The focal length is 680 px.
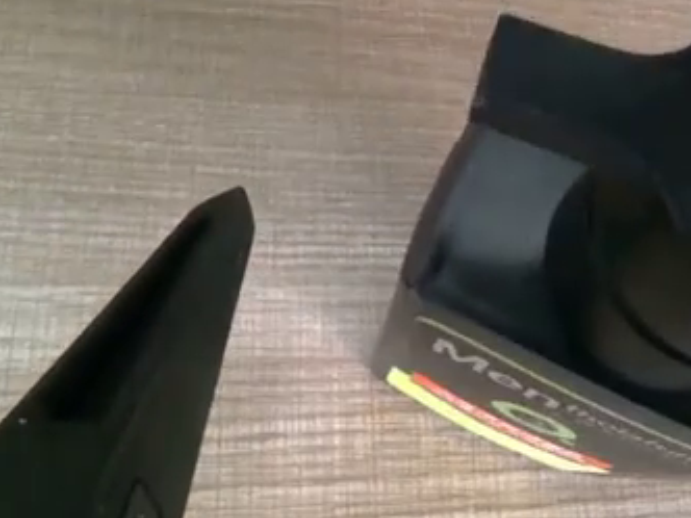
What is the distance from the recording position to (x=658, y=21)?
224mm

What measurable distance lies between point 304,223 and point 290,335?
3.2 cm

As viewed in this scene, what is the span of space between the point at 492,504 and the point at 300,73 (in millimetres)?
138

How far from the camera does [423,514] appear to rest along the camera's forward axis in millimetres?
177

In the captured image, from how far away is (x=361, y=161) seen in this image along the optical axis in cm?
20.5

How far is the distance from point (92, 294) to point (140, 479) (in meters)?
0.12

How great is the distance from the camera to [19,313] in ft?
0.62

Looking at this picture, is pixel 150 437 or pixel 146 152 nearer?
pixel 150 437

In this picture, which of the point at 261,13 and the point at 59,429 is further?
the point at 261,13

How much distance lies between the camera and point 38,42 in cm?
21.2

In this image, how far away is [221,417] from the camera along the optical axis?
0.601 feet

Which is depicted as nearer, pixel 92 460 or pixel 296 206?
pixel 92 460

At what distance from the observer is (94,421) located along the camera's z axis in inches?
3.22

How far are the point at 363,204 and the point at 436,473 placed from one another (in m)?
0.08

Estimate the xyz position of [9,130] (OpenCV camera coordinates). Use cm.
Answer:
(-9.1, -3.6, 20.4)

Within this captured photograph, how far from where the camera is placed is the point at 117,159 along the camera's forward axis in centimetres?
20.3

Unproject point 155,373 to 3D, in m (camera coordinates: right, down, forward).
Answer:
(-0.023, 0.014, 0.089)

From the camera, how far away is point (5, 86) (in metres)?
0.21

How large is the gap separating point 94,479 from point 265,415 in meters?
0.11

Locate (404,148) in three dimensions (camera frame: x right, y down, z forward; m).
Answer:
(0.019, -0.034, 0.206)

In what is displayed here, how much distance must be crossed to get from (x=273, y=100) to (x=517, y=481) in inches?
5.14
